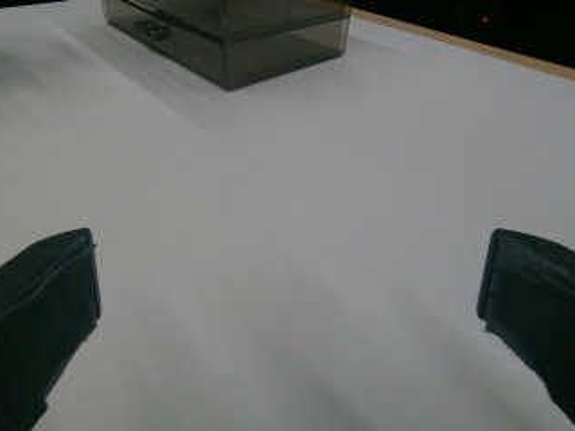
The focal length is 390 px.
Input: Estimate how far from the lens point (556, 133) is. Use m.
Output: About 0.273 m from the camera.
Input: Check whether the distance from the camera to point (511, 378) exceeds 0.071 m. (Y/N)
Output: Y
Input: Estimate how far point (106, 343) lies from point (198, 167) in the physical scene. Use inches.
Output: Estimated: 4.4 in.
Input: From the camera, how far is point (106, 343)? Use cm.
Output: Point (106, 343) sits about 13.4 cm away.
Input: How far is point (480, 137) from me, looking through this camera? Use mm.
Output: I'd say 264 mm.
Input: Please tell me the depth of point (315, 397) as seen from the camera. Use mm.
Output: Roughly 125 mm.
